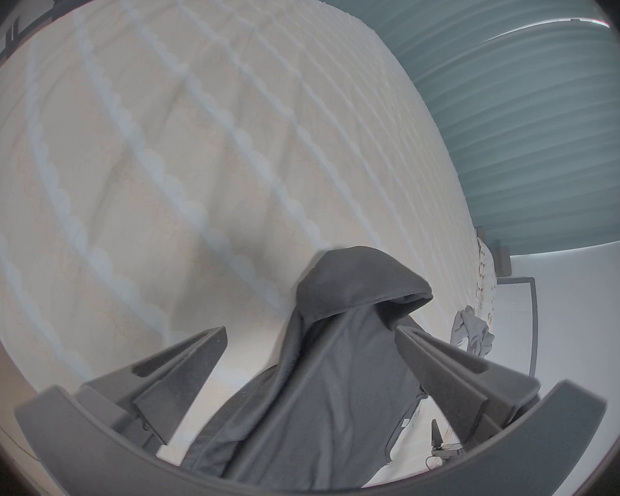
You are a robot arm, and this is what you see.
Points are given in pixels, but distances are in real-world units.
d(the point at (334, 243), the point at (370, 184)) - 12.3 centimetres
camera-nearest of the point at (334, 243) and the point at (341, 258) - The point at (341, 258)
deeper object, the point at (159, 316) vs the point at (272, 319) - The point at (272, 319)
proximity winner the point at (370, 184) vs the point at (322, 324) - The point at (322, 324)
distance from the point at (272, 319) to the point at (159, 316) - 9.2 centimetres
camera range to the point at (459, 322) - 49.8 centimetres
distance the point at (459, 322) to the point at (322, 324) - 63.1 centimetres
